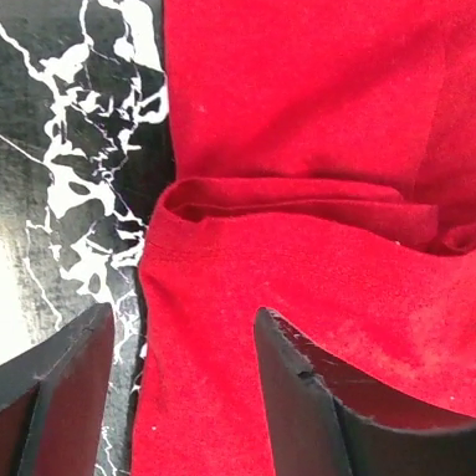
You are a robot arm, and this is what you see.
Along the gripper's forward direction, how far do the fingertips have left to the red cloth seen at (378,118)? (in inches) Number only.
3.8
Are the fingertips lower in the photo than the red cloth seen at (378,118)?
yes
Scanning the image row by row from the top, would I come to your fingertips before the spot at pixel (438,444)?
yes
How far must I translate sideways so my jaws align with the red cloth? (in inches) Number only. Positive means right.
+3.2
